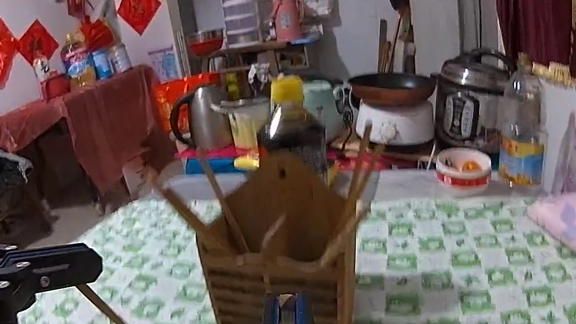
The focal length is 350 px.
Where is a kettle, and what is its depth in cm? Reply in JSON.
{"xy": [209, 127], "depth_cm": 113.1}
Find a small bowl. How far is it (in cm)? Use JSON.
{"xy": [464, 184], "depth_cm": 62.0}
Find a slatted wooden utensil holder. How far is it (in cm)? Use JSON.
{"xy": [295, 223], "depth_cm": 35.5}
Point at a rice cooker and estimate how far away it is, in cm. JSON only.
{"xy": [471, 84], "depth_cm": 77.7}
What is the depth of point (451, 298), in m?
0.39
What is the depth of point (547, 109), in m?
0.56
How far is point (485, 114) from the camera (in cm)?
77.5
